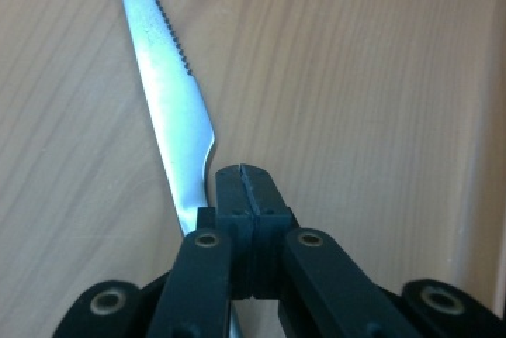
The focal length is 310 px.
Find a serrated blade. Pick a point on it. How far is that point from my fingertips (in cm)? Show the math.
Where the fingertips would meet: at (241, 189), depth ≈ 11.4 cm
Serrated blade: at (170, 90), depth ≈ 12.3 cm
Ahead = object depth - fingertip depth = 12.3 - 11.4 = 0.9 cm
Right of the fingertips ≈ -2.7 cm
Down from the fingertips ≈ -3.9 cm
Straight-line distance = sqrt(ahead^2 + right^2 + down^2) = sqrt(0.9^2 + (-2.7)^2 + (-3.9)^2) = 4.8 cm
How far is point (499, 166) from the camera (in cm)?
12.4
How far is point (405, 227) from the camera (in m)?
0.12
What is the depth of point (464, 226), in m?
0.12
